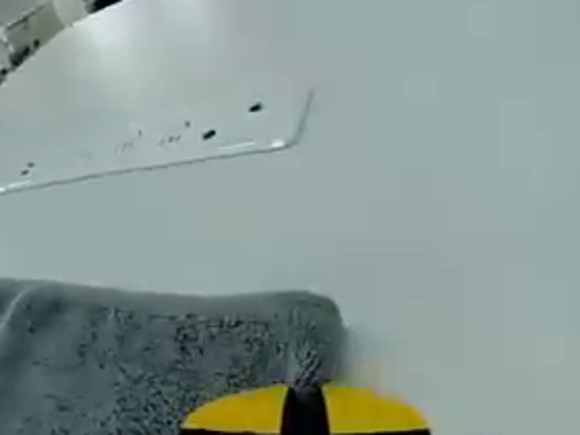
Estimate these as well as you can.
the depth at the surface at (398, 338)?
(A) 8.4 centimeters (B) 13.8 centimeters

(B)

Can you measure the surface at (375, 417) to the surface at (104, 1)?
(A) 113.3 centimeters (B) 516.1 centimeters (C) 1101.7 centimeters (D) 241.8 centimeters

(D)

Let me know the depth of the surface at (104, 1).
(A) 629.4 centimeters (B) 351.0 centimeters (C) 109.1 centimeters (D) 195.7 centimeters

(D)

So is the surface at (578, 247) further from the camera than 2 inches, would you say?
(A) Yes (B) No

(A)

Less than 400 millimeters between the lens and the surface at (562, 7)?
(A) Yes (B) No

(A)

